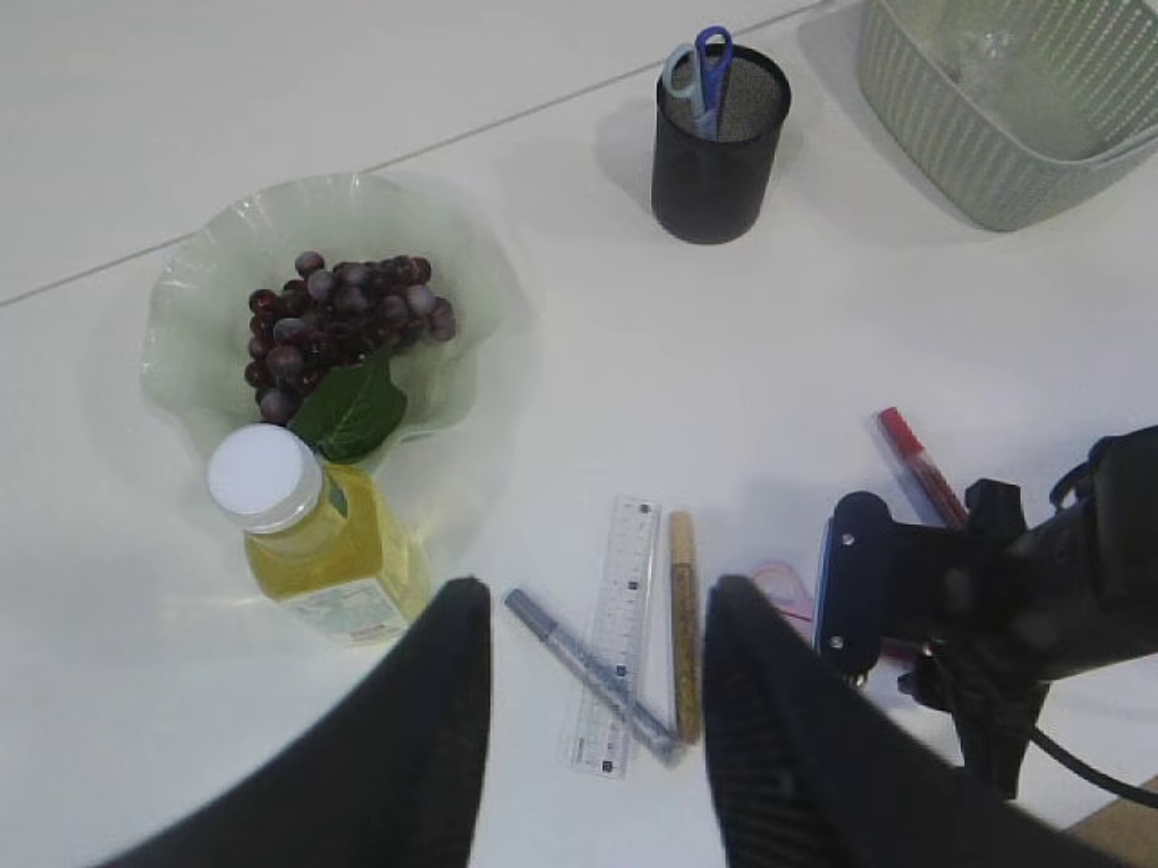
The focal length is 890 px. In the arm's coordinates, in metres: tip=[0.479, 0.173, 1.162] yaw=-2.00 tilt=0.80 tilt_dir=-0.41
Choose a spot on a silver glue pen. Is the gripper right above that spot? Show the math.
Silver glue pen: pixel (579, 653)
Where the gripper would land: (603, 774)
Gap right in the image ≈ -0.013 m
Gap up in the image ≈ 0.062 m
Image right, in the arm's axes = (cos(yaw), sin(yaw)) = (cos(-2.00), sin(-2.00)) = (-0.416, -0.909)
Image up, in the arm's axes = (-sin(yaw), cos(yaw)) = (0.909, -0.416)
Move = gap right × image right + gap up × image up = -0.013 × (-0.416, -0.909) + 0.062 × (0.909, -0.416) = (0.062, -0.014) m
New position = tip + move = (0.479, 0.173) + (0.062, -0.014) = (0.541, 0.159) m
Length of the move = √(0.062² + (-0.014)²) = 0.064 m
Lined up (within 0.02 m)? 0.064 ≥ 0.02, so no
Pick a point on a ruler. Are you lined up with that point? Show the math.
Ruler: pixel (616, 633)
Where the gripper would land: (603, 774)
Gap right in the image ≈ 0.007 m
Gap up in the image ≈ 0.074 m
Image right, in the arm's axes = (cos(yaw), sin(yaw)) = (cos(-2.00), sin(-2.00)) = (-0.416, -0.909)
Image up, in the arm's axes = (-sin(yaw), cos(yaw)) = (0.909, -0.416)
Move = gap right × image right + gap up × image up = 0.007 × (-0.416, -0.909) + 0.074 × (0.909, -0.416) = (0.064, -0.037) m
New position = tip + move = (0.479, 0.173) + (0.064, -0.037) = (0.543, 0.136) m
Length of the move = √(0.064² + (-0.037)²) = 0.074 m
Lined up (within 0.02 m)? 0.074 ≥ 0.02, so no
